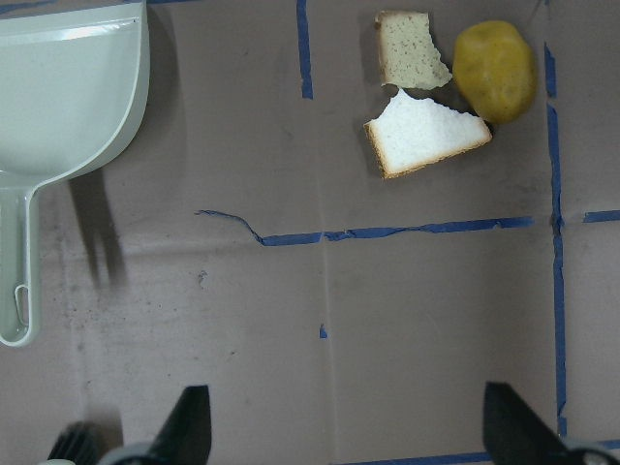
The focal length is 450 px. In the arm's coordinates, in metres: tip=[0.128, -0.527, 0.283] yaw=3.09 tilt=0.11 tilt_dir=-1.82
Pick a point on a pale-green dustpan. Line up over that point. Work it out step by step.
Pale-green dustpan: at (74, 68)
Spot straight below the gripper: (319, 289)
Error right in the picture ≈ -0.229 m
Error up in the picture ≈ 0.219 m
Picture right, in the arm's axes = (cos(yaw), sin(yaw)) = (cos(3.09), sin(3.09)) = (-0.999, 0.052)
Picture up, in the arm's axes = (-sin(yaw), cos(yaw)) = (-0.052, -0.999)
Move = error right × picture right + error up × picture up = -0.229 × (-0.999, 0.052) + 0.219 × (-0.052, -0.999) = (0.217, -0.231) m
Goal = tip + move = (0.128, -0.527) + (0.217, -0.231) = (0.345, -0.758) m
Distance to move = √(0.217² + (-0.231)²) = 0.317 m
Lined up before the move (within 0.02 m)? 0.317 ≥ 0.02, so no
